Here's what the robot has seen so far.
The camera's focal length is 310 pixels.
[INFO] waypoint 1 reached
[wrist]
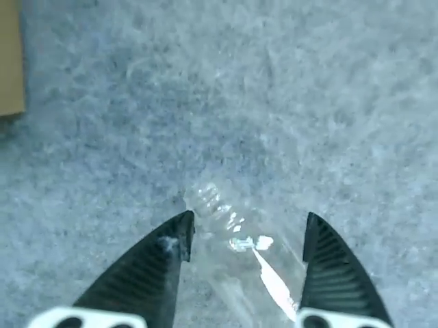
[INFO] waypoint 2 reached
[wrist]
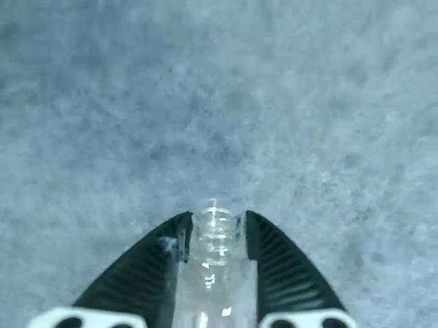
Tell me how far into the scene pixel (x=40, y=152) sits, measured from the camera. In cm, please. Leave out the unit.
12.5
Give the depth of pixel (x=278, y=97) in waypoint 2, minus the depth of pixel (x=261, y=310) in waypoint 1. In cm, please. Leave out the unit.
-4.1
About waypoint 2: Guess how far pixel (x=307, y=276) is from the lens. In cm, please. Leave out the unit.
9.1
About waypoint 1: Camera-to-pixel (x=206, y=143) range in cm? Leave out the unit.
13.5
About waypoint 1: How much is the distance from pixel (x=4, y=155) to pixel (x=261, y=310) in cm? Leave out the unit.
14.0
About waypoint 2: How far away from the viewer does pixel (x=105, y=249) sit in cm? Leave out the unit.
14.3
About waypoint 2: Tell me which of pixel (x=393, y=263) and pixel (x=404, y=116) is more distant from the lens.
pixel (x=393, y=263)
